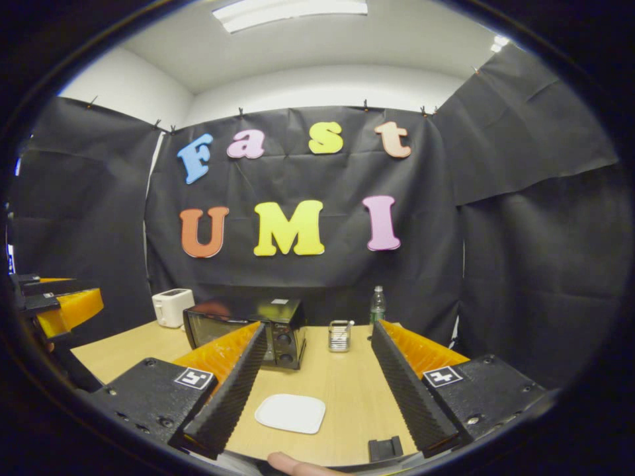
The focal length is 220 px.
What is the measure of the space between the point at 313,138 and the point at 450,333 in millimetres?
1488

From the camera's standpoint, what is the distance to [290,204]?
107.8 centimetres

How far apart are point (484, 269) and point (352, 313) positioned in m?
0.689

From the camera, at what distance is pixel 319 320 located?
3.212 ft

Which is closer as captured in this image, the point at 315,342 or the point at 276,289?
the point at 315,342

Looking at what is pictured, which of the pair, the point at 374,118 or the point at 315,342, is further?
the point at 374,118

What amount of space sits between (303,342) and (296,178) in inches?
35.04

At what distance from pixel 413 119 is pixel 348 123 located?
1.523ft

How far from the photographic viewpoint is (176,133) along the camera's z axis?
3.795 ft

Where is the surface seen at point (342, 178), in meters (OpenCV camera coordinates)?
(0.132, -0.358, 1.091)

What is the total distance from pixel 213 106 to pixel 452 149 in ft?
6.899

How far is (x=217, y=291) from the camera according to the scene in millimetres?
1015

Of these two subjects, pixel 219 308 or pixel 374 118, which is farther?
pixel 374 118

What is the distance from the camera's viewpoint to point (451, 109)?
848 millimetres

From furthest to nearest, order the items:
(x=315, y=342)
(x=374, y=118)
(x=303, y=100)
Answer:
(x=303, y=100)
(x=374, y=118)
(x=315, y=342)

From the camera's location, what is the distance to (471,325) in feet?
2.488

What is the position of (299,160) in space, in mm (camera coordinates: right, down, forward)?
(-97, -491, 1111)

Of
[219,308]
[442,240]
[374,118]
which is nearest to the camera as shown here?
[219,308]

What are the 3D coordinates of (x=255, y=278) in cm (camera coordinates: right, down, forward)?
(-31.2, 23.2, 102.6)

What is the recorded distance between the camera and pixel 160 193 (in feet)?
3.541

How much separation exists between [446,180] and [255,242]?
1.116 meters

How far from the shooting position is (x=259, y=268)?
103.4 centimetres

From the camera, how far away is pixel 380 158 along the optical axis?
42.42 inches
